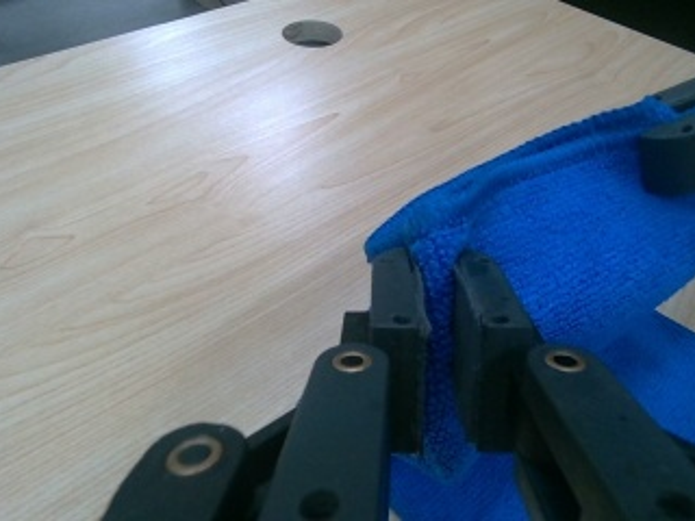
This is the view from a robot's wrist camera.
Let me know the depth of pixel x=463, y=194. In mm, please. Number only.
105
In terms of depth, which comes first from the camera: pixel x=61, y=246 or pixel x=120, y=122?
pixel x=61, y=246
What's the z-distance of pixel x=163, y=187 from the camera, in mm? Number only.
264
